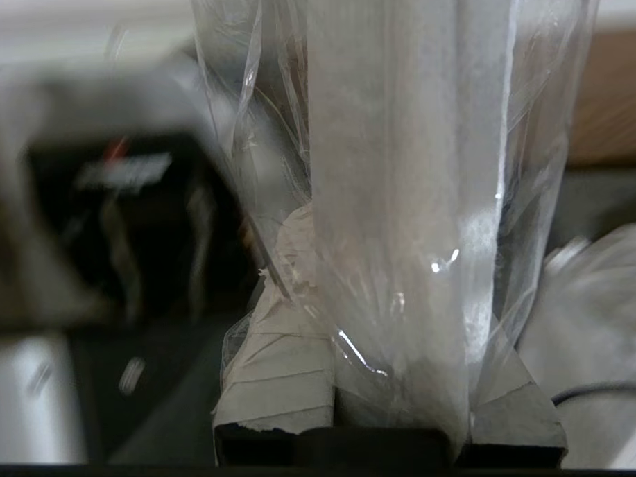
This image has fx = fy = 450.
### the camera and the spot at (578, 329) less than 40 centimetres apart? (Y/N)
N

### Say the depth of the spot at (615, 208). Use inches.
The spot at (615, 208) sits about 25.4 inches away.

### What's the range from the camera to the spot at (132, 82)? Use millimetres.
571 millimetres, roughly.

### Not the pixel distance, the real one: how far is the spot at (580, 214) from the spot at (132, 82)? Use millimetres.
It's about 648 millimetres.

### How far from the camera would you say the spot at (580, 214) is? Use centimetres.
Somewhere near 64.5 centimetres.

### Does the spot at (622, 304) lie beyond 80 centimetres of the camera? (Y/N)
N

